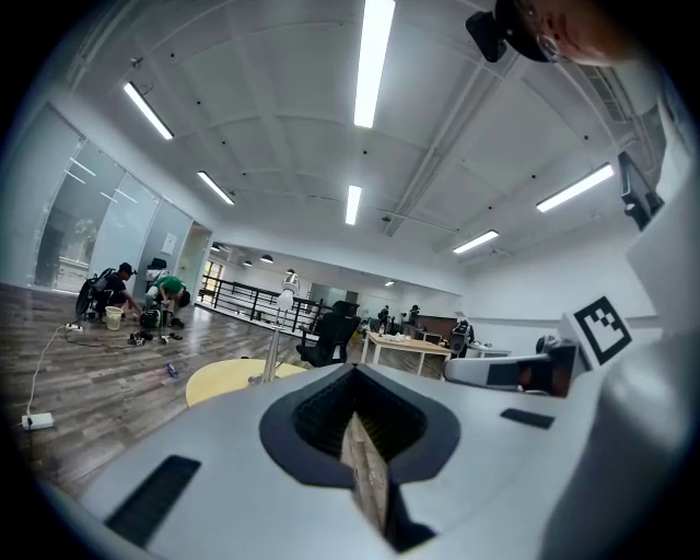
1. Tell me how far into the scene the surface at x=356, y=165 sits, measured from the camera. Tell me briefly.
About 2.87 metres from the camera.
2. is the surface at x=326, y=135 closer than 6 metres to the camera
Write 1 for yes and 0 for no.
1
3. How far into the scene is the lamp at x=286, y=300, counting from the camera? Tell me briefly. Don't guess: give "absent" if it isn't shown.
0.48 metres, roughly.
